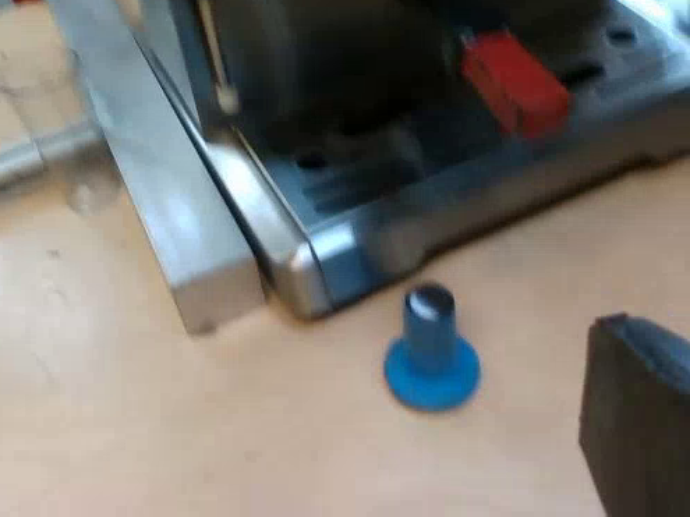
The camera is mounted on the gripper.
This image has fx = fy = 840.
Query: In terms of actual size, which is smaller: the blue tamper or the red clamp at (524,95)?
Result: The red clamp.
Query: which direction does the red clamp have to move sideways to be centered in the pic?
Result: Left.
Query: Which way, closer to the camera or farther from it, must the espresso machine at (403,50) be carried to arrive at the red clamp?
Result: Closer.
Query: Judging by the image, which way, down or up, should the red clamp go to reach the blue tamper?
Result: Down.
